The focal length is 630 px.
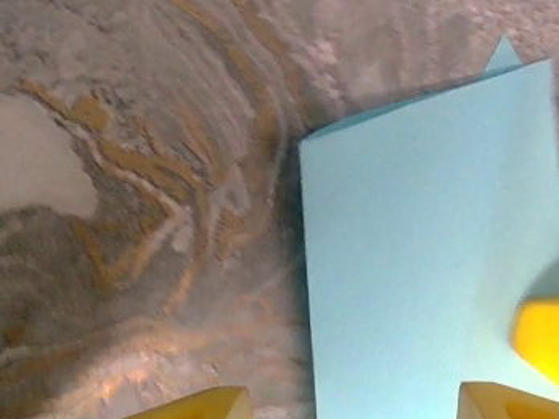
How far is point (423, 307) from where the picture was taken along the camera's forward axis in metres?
0.155

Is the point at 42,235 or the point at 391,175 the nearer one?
the point at 42,235

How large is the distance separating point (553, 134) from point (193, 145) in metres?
0.120

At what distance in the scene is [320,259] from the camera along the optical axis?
12.9 centimetres

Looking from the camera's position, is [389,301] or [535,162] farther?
[535,162]

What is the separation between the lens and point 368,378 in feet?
0.486

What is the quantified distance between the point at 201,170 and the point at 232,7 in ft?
0.089

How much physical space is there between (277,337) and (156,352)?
1.05 inches

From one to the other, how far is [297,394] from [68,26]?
0.282 feet

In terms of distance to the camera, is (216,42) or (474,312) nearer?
(216,42)

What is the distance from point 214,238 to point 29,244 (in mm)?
31

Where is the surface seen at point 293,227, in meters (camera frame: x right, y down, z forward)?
(0.003, 0.003, 0.123)

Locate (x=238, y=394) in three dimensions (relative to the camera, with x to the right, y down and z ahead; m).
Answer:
(-0.005, 0.025, 0.087)

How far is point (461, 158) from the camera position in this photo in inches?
5.96

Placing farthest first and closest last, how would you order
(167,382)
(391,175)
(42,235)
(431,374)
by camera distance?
(431,374), (391,175), (167,382), (42,235)

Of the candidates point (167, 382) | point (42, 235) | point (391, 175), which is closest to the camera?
point (42, 235)

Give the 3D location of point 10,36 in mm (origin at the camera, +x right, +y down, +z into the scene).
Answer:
(-34, -22, 83)

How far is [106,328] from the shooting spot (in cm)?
10.3

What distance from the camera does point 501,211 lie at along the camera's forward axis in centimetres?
16.8

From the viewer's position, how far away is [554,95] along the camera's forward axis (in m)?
0.175

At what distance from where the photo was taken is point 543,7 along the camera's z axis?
16.0 cm

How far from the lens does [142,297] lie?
10.5cm
